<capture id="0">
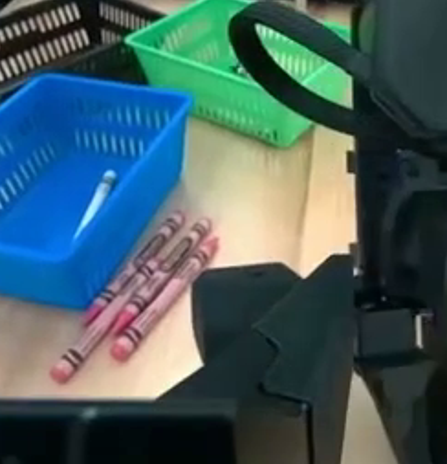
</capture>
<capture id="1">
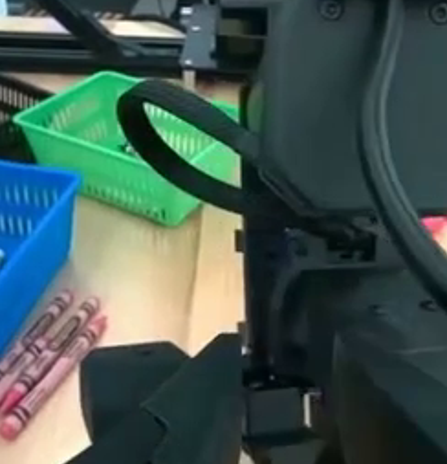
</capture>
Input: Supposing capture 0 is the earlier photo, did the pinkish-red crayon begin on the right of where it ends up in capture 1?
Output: Yes.
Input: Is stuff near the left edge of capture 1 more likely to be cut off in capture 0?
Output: No.
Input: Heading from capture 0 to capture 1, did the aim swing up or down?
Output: Up.
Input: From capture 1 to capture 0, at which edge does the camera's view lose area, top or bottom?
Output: Top.
